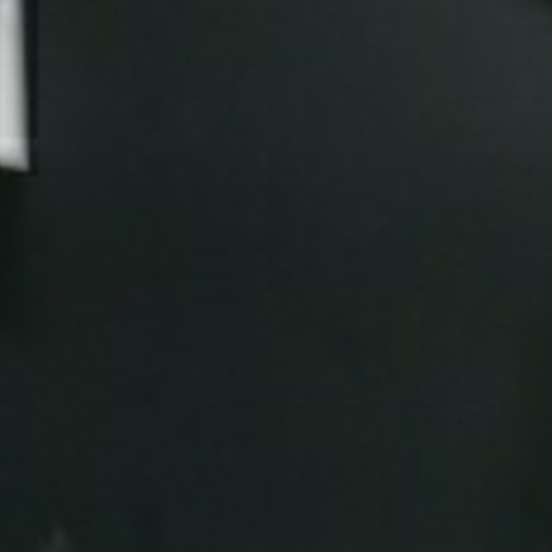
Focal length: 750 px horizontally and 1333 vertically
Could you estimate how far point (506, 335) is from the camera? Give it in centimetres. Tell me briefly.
Maybe 17.6 centimetres.
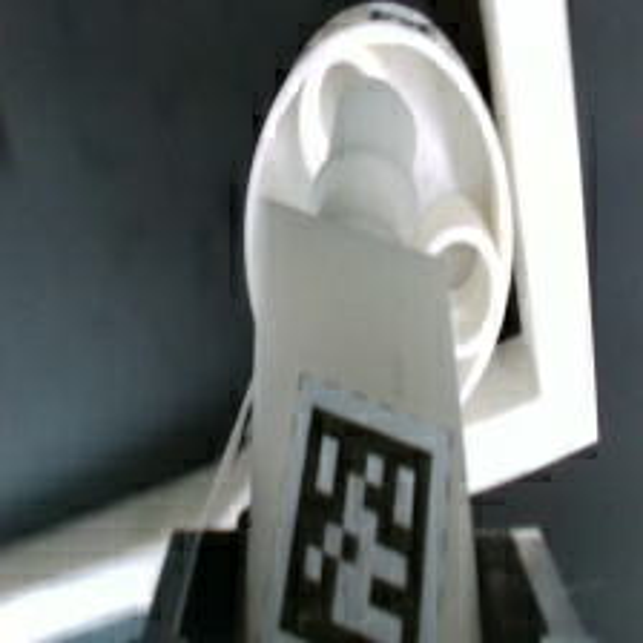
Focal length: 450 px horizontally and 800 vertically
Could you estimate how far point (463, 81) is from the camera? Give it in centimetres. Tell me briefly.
Maybe 15.1 centimetres.
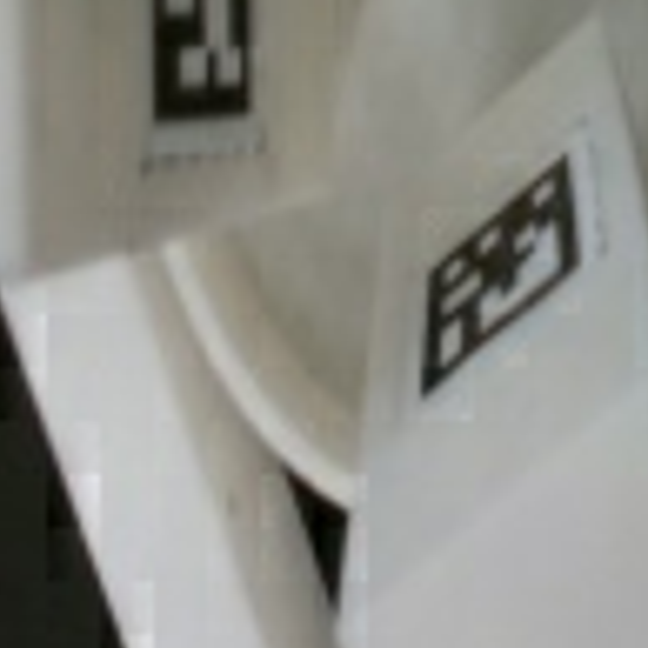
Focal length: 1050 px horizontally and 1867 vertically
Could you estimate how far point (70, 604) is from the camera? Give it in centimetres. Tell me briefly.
Maybe 21.4 centimetres.
